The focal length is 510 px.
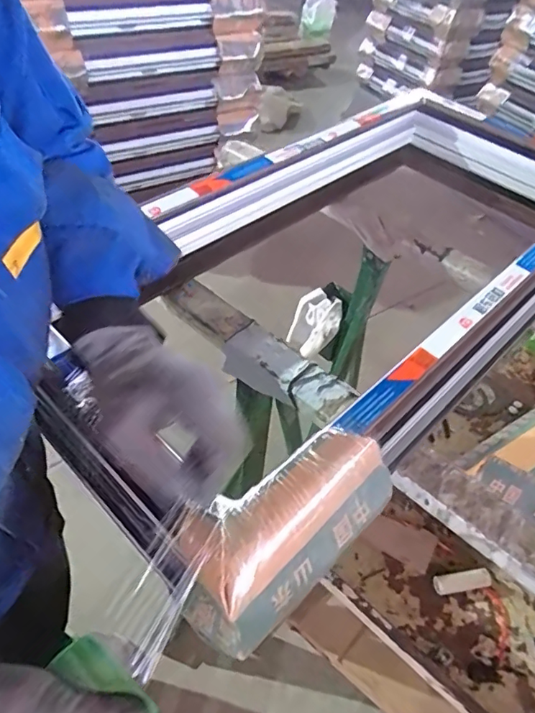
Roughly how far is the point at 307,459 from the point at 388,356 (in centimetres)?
151.2

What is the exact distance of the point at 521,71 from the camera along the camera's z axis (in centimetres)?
224.3

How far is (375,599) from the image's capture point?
2.406 feet

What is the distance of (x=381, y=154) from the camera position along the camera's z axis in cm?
113.1

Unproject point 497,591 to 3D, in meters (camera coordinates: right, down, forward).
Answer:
(0.339, 0.347, 0.752)

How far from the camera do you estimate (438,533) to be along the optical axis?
805mm

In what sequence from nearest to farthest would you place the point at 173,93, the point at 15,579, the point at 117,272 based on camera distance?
1. the point at 117,272
2. the point at 15,579
3. the point at 173,93

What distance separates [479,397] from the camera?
100.8cm

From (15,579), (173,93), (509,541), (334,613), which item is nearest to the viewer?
(15,579)

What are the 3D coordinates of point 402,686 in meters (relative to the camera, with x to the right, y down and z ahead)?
(0.248, 0.606, 0.937)

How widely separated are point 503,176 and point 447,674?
0.869 m

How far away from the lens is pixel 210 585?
40.2cm

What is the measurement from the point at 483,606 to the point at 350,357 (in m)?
0.533

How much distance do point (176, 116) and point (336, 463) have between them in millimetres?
2174

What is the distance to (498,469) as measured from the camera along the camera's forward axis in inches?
28.11

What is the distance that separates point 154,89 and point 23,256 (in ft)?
6.936

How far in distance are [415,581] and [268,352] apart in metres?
0.402

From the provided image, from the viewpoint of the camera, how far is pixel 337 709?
112.0cm

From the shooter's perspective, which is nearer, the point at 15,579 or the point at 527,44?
the point at 15,579

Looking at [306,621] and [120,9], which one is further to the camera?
[120,9]

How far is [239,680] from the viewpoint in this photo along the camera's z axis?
114.3 centimetres

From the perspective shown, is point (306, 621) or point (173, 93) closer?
point (306, 621)

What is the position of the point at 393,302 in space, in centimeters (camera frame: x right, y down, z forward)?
(51.0, -21.6, 205.9)
